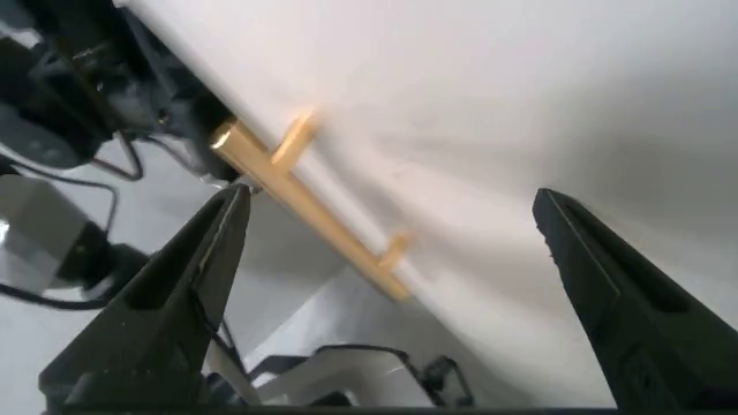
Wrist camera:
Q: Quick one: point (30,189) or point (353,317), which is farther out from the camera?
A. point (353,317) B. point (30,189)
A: A. point (353,317)
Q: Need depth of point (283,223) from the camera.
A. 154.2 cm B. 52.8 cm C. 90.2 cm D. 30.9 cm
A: C. 90.2 cm
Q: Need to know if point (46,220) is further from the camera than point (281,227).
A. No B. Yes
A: A. No
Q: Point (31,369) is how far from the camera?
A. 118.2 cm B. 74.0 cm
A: B. 74.0 cm
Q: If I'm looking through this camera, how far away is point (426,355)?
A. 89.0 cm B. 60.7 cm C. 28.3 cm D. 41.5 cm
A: A. 89.0 cm
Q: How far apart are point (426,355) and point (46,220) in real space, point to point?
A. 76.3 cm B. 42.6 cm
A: A. 76.3 cm
